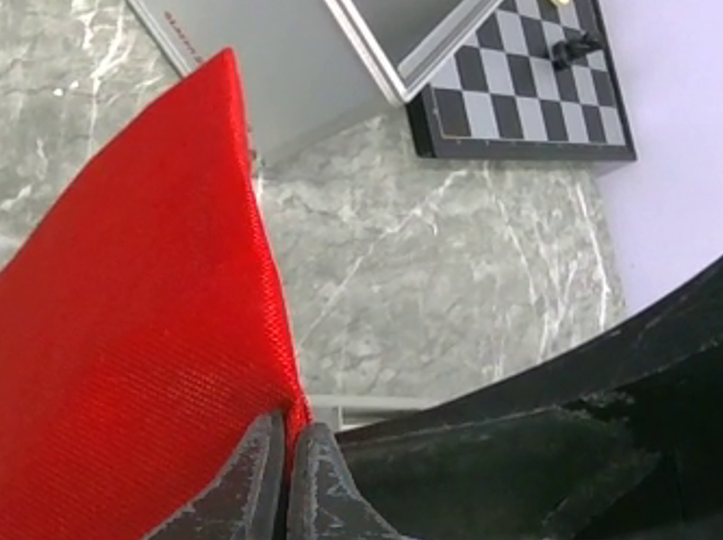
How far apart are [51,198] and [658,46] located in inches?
23.88

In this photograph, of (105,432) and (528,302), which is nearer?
(105,432)

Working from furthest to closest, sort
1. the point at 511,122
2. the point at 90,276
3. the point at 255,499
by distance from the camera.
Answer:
the point at 511,122 → the point at 90,276 → the point at 255,499

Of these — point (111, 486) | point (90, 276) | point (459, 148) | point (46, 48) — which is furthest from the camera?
point (459, 148)

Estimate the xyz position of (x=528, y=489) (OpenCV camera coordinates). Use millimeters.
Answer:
(36, 47, 180)

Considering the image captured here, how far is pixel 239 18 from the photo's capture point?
424 mm

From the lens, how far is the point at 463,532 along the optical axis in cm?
18.8

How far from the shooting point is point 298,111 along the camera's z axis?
0.442 m

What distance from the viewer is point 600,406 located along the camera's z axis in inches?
6.49

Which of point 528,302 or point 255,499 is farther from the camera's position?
point 528,302

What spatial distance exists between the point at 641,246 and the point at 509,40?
0.257 m

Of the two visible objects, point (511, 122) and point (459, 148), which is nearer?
point (459, 148)

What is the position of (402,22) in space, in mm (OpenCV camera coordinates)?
(26, -158, 560)

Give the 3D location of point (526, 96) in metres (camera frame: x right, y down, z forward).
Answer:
(0.130, -0.137, 0.692)

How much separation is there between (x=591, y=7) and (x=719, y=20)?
0.374 feet

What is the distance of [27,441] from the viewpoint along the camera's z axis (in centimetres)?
17.8

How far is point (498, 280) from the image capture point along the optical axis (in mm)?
646

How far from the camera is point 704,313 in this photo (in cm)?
16.3

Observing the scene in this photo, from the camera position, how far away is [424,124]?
1.953 feet

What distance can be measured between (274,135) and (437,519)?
0.308 meters

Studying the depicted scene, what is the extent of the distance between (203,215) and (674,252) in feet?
2.264

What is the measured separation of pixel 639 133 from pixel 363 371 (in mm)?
441

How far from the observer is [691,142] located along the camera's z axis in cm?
78.8
